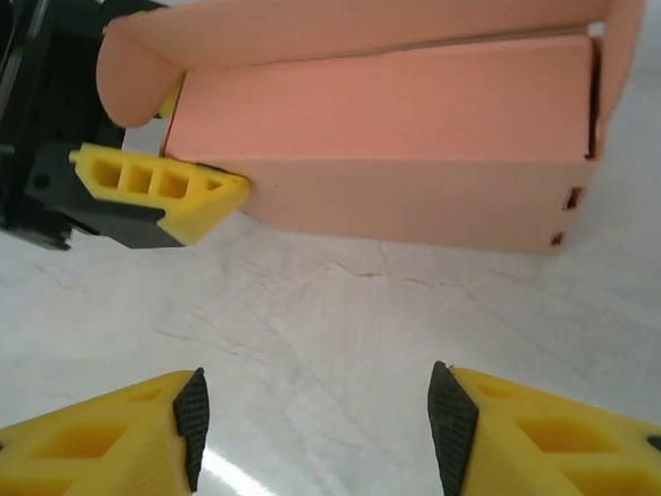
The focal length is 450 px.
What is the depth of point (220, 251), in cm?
27.6
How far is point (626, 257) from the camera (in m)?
0.195
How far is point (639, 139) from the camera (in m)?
0.208
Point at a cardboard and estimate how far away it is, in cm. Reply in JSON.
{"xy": [376, 103], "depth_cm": 14.7}
